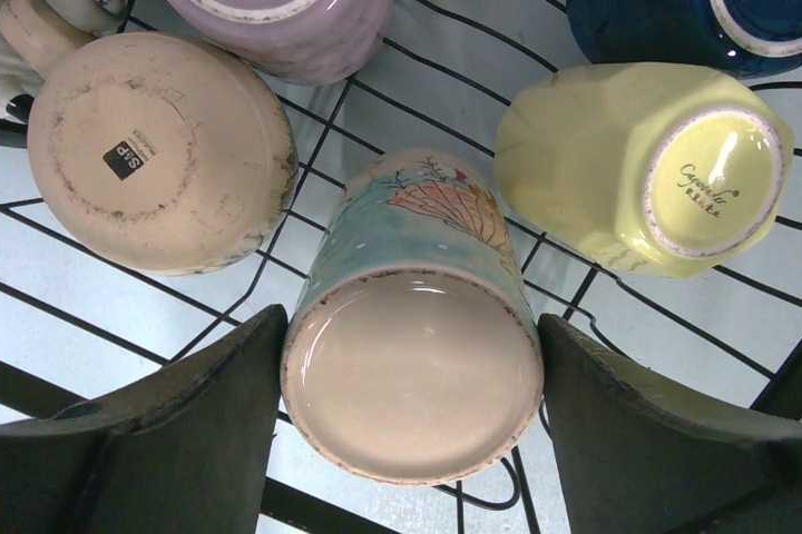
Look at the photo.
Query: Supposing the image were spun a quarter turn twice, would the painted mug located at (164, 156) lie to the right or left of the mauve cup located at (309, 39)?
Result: right
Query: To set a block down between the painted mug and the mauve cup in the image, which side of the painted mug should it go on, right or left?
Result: right
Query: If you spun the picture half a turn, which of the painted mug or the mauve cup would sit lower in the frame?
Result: the mauve cup
